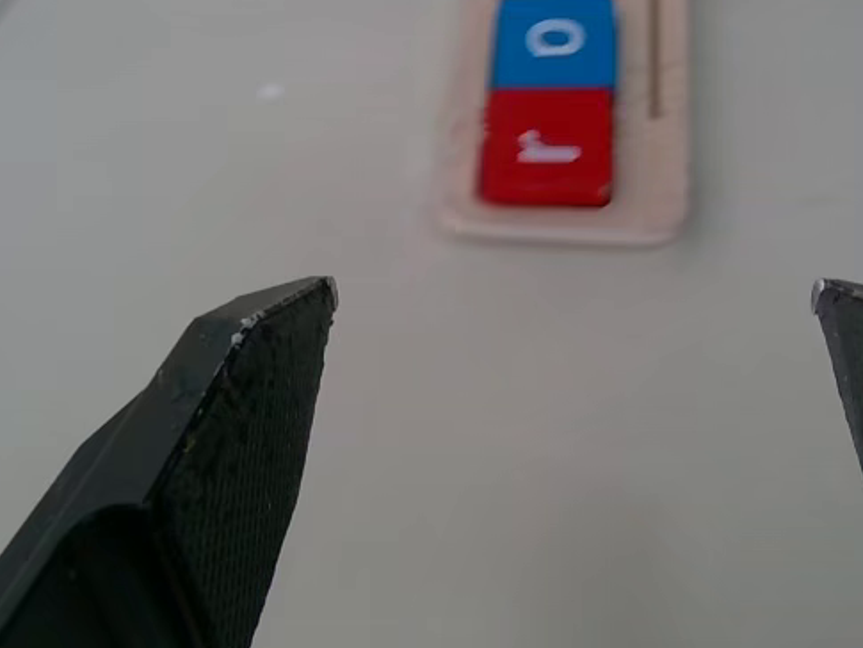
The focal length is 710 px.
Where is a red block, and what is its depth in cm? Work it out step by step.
Pixel: (545, 153)
Opposite edges: (483, 147), (611, 147)
Size in pixels = 611 − 483 = 128 px
Actual size ≈ 3.1 cm
Depth = focal length × actual size ÷ size in pixels = 710 × 3.1 ÷ 128 = 17.2 cm
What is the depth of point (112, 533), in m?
0.056
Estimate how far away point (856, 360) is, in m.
0.091
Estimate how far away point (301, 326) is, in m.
0.088
